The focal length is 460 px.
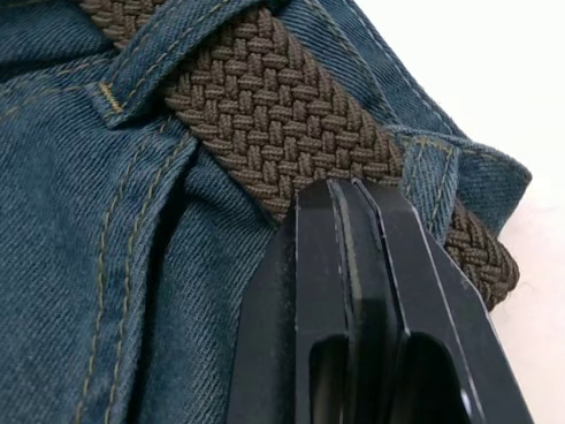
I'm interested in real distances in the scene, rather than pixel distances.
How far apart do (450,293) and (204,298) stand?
0.046 m

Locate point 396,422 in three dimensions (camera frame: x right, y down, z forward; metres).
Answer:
(0.016, 0.029, 0.063)

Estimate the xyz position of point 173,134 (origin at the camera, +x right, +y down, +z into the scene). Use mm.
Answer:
(-22, -16, 93)

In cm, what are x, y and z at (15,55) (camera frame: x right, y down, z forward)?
(-5.4, -3.2, 9.4)

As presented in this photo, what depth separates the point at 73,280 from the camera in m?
0.083

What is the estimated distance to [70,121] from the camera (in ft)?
0.301

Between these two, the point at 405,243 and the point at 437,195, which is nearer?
the point at 405,243

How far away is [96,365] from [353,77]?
7.9cm

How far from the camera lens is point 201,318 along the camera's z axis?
0.085m

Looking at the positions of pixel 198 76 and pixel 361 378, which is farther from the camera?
pixel 198 76

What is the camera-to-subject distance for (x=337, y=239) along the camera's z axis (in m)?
0.067

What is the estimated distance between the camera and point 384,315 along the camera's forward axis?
2.33 inches

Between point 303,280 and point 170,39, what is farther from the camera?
point 170,39

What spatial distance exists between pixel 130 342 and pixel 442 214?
62 mm

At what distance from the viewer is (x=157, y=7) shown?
0.303 ft

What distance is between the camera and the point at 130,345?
0.078 metres

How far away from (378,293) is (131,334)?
43mm

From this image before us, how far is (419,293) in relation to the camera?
0.060 meters

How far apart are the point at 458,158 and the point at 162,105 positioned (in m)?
0.064

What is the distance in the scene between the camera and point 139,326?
80 mm

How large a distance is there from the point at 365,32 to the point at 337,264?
0.080 m
